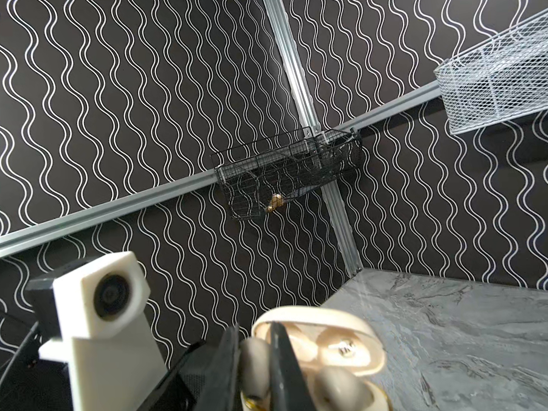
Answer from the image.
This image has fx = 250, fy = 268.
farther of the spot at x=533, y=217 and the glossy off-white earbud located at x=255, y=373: the spot at x=533, y=217
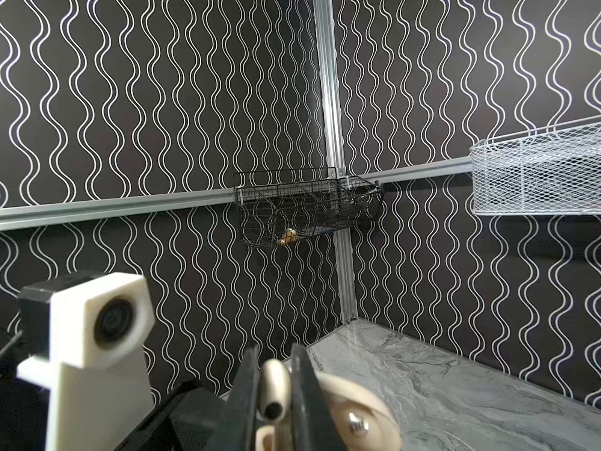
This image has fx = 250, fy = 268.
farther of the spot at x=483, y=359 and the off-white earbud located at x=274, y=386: the spot at x=483, y=359
